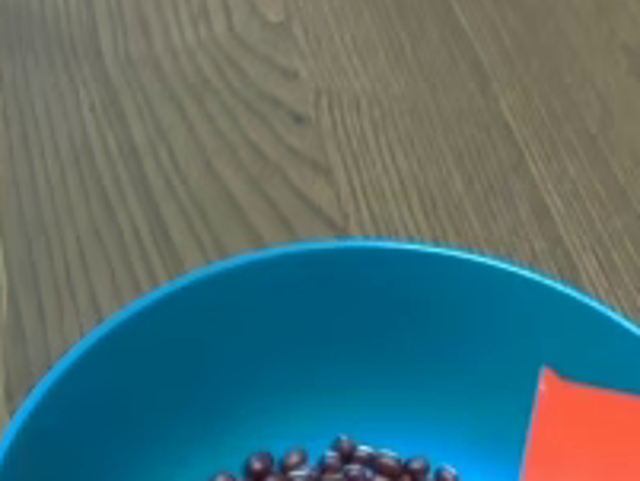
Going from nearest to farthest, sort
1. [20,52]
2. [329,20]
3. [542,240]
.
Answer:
[542,240]
[20,52]
[329,20]

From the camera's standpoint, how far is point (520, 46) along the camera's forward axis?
0.52 m

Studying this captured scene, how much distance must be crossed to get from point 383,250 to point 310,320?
0.03m

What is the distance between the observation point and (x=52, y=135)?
1.359ft

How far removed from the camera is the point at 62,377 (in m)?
0.21

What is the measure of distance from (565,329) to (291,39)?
0.27 metres

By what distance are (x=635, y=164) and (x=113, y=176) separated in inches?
8.91

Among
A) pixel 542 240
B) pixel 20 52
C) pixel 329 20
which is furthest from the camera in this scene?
pixel 329 20

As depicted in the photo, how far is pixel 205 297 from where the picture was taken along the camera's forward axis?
0.24 meters

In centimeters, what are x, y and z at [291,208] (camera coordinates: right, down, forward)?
(-0.9, -1.1, 40.6)

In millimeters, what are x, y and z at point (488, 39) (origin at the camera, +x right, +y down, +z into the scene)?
(85, -98, 514)

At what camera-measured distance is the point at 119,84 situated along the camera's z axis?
17.40 inches

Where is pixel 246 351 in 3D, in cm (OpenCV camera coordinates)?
(-1.6, 2.7, 25.2)

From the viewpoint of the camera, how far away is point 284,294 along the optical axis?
9.80 inches

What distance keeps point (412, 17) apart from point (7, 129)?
20.1cm

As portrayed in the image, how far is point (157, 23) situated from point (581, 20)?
8.53 inches

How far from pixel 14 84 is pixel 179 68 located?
6.5 cm

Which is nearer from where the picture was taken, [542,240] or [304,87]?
[542,240]

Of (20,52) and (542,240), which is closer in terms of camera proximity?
(542,240)

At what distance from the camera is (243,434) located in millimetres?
262

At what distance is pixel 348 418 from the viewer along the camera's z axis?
27.3 centimetres

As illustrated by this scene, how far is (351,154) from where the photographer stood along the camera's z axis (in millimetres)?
435
